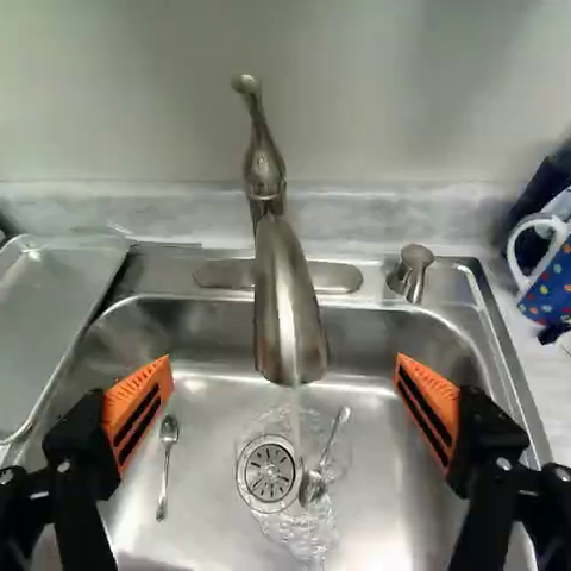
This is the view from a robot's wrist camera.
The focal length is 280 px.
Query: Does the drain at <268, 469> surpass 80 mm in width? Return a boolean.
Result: True
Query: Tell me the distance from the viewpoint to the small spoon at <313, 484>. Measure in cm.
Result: It's roughly 47.2 cm from the lens.
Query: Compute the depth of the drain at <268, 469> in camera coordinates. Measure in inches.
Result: I'd estimate 19.3 in.
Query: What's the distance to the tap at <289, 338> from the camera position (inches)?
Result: Approximately 7.0 in.
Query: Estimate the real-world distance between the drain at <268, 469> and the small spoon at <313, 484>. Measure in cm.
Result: Roughly 8.0 cm.
